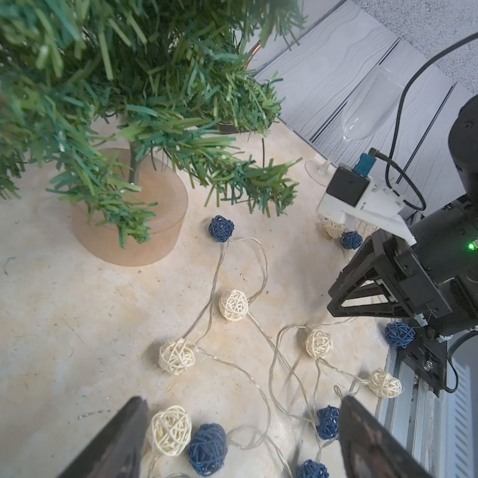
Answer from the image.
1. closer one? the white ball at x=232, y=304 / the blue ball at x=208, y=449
blue ball
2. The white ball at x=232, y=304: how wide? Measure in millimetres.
29
